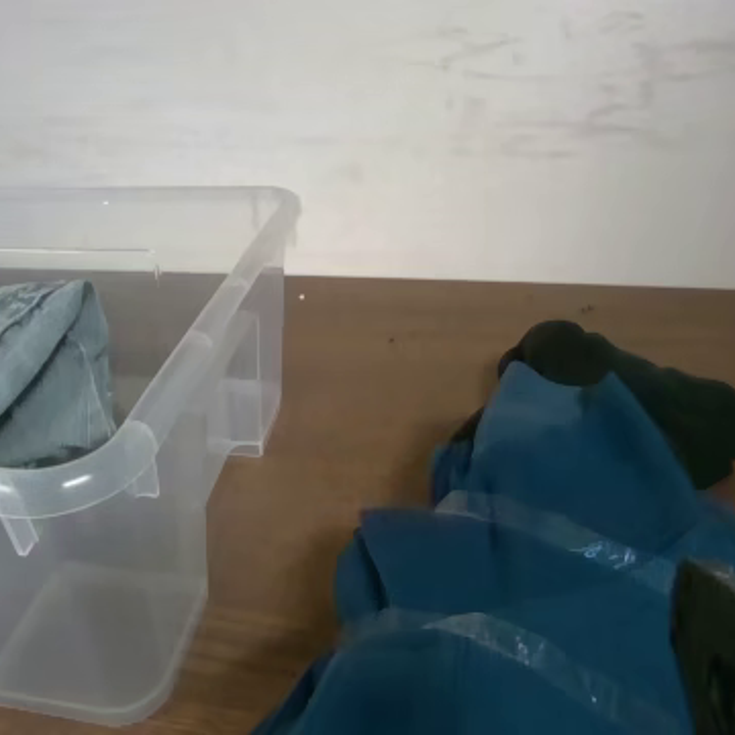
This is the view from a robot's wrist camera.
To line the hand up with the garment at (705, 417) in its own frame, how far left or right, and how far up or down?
8.5 inches to the right, then 3.9 inches down
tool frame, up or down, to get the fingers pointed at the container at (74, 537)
down
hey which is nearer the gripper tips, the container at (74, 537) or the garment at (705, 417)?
the container
